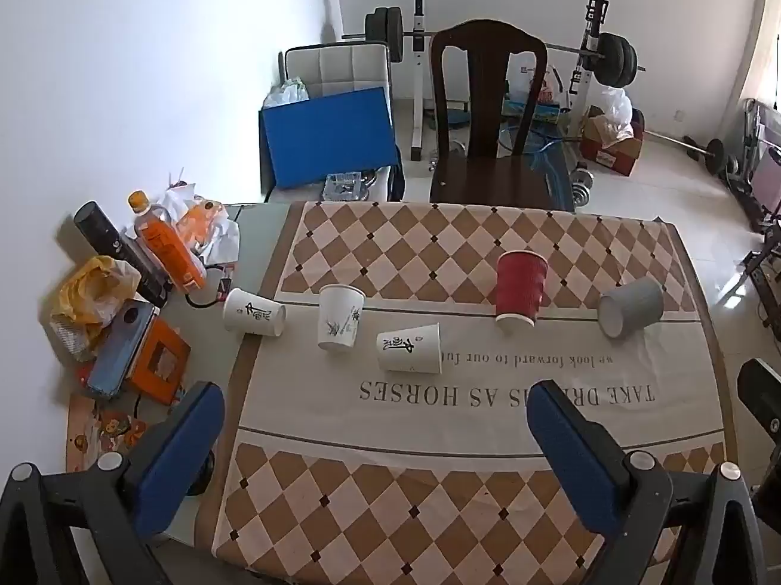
Q: how wide would u say the white paper cup at (340, 303) is
A) 4 cm
B) 6 cm
A: B) 6 cm
